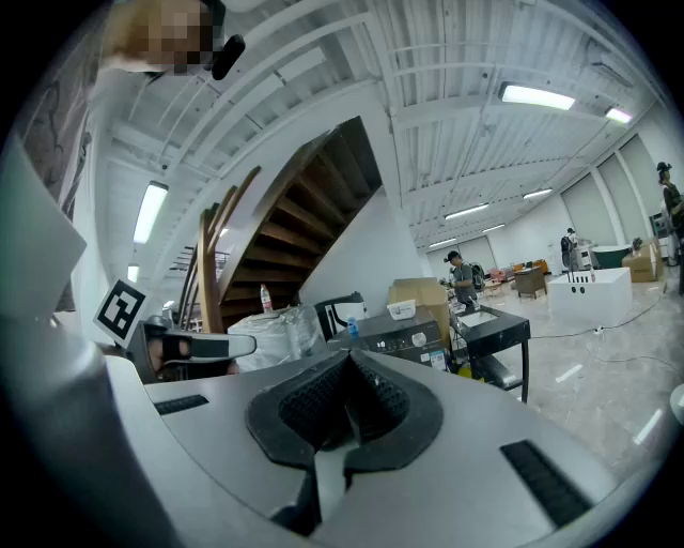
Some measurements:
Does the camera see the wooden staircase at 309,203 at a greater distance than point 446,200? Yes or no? no
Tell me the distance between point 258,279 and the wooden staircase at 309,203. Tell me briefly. Somewhere around 100 centimeters.
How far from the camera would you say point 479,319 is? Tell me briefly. Around 124 centimeters.
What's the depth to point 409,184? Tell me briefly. Around 250 centimeters.
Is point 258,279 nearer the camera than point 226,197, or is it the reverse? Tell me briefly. Looks like point 226,197.
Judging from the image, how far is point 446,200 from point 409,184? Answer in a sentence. That's roughly 140 centimeters.
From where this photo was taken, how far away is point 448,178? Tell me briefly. Around 240 centimeters.
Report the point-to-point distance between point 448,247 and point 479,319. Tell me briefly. roughly 482 centimeters
